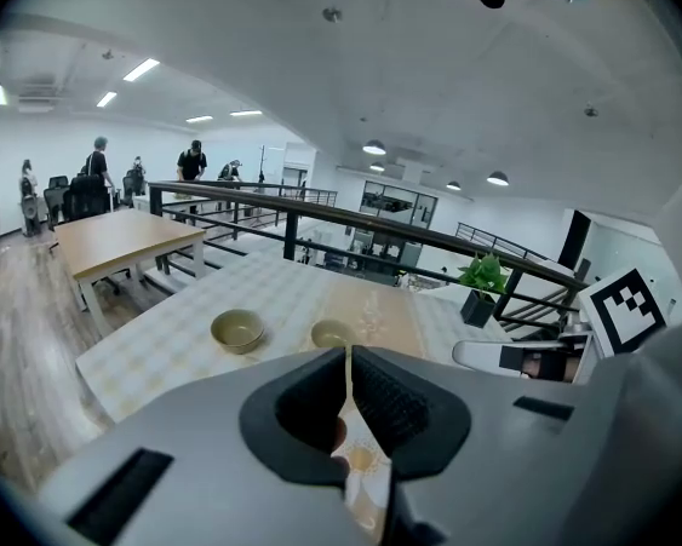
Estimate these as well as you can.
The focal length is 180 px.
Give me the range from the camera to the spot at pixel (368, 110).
Roughly 3.05 m.
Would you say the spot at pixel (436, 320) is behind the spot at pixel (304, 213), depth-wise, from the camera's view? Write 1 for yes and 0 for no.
0
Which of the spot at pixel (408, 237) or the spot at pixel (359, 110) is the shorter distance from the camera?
The spot at pixel (408, 237).
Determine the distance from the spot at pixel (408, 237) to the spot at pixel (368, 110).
Roughly 3.96 m.
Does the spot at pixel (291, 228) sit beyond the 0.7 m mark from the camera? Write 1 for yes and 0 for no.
1
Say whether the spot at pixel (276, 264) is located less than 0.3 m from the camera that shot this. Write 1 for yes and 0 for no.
0
